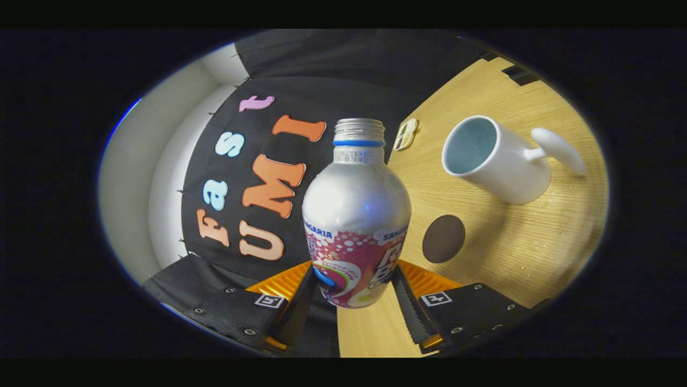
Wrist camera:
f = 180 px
Report the depth value at the dark brown round coaster at pixel 443,238. Round it. Reply in plain English.

Depth: 18 centimeters.

From where this photo was taken, how far away is the spot at 404,256? Round it. Reply in plain English.

Its depth is about 25 centimeters.

Give the 3D distance separating the dark brown round coaster at pixel 443,238 and the pink bubbly label at pixel 360,252. Round it. Reply in plain English.

Approximately 15 centimeters.

Any idea how far the spot at 234,185 is from the spot at 439,181? Round it. Reply in plain English.

Looks like 82 centimeters.

